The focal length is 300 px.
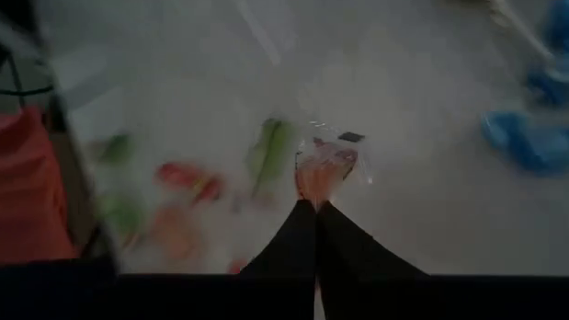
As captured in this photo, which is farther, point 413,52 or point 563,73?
point 413,52

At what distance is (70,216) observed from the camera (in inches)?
66.33

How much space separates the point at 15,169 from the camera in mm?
1787

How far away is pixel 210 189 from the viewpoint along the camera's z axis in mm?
229

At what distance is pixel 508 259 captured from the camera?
0.457 ft

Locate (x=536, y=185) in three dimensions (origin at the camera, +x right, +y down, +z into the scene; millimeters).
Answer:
(116, 12, 136)

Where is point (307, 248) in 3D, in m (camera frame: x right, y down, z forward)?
(0.005, 0.020, 0.068)

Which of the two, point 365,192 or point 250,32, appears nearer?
point 365,192

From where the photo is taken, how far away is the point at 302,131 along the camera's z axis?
19.5cm

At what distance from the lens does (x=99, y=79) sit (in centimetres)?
30.9

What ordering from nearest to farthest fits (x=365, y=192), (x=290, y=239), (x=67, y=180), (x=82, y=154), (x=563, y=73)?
(x=290, y=239), (x=563, y=73), (x=365, y=192), (x=82, y=154), (x=67, y=180)

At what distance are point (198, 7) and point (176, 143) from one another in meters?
0.12

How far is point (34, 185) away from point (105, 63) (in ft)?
6.35

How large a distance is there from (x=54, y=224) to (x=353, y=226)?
2055mm

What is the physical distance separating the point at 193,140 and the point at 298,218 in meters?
0.17

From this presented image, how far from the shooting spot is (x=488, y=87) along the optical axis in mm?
147

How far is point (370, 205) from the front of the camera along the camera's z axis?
17.1 centimetres
